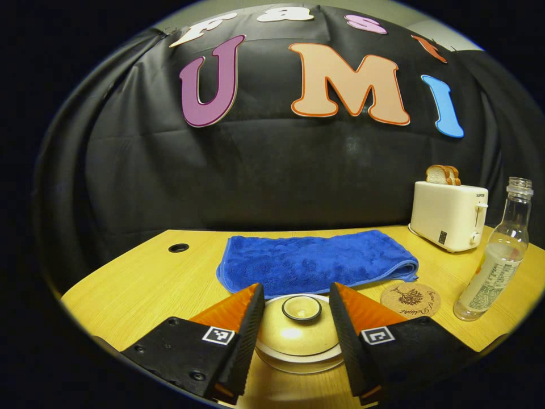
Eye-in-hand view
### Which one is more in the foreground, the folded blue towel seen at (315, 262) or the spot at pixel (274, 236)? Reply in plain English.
The folded blue towel seen at (315, 262) is closer.

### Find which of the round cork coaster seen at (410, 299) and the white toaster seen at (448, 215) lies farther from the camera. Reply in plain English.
The white toaster sits farther back.

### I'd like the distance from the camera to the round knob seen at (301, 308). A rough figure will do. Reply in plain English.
About 11 cm.

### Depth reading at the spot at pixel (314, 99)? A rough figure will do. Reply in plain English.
Looks like 37 cm.

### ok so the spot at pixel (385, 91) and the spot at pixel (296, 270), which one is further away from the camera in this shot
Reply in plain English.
The spot at pixel (385, 91), it's more distant.

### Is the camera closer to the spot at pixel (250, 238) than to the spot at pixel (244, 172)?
Yes.

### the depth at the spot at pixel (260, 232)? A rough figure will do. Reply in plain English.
49 cm, roughly.

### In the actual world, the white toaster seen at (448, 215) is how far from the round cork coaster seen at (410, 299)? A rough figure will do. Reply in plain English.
Approximately 23 cm.

